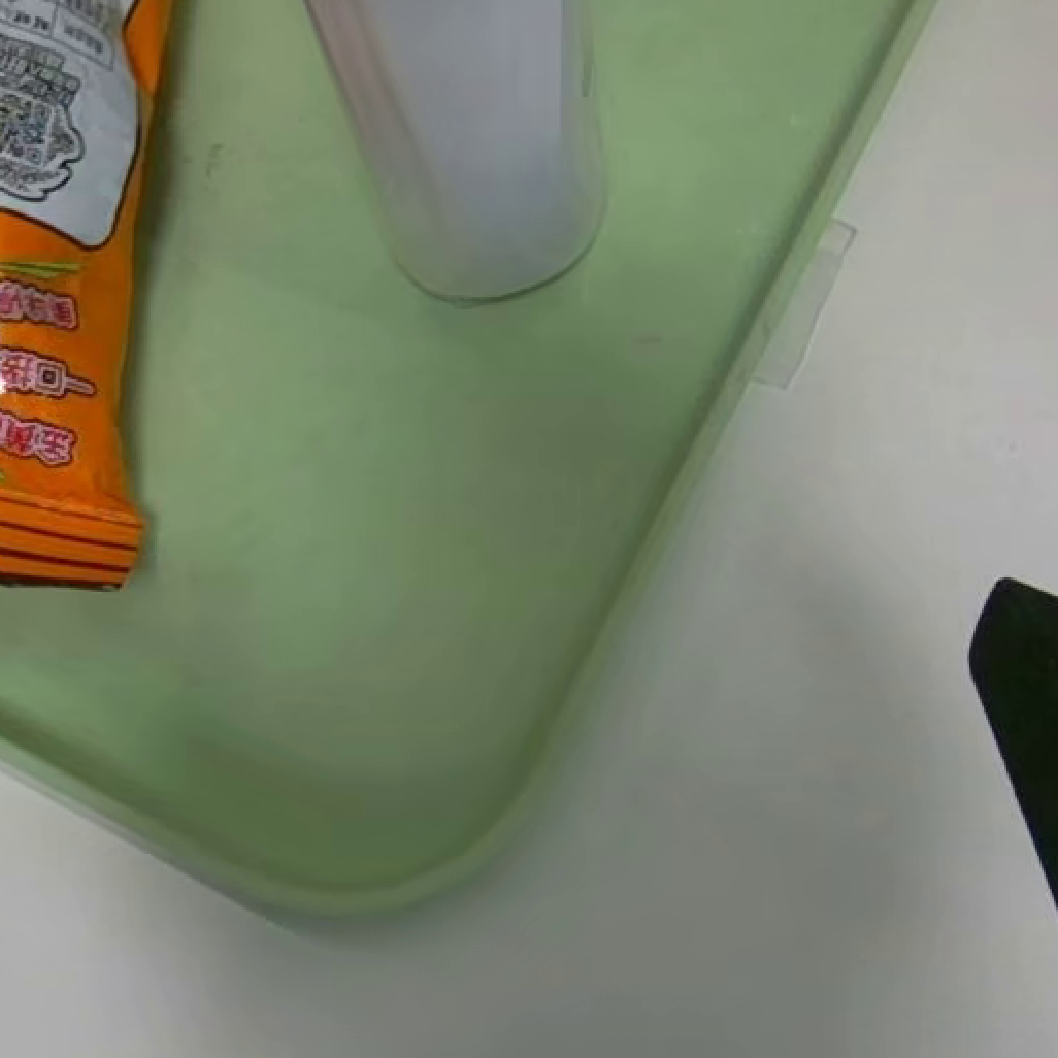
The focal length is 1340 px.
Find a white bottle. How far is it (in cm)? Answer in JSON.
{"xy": [446, 11], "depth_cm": 15.8}
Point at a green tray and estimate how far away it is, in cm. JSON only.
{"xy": [419, 460], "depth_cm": 22.3}
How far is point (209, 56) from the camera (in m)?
0.252
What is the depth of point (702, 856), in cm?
19.9
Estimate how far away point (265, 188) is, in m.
0.243
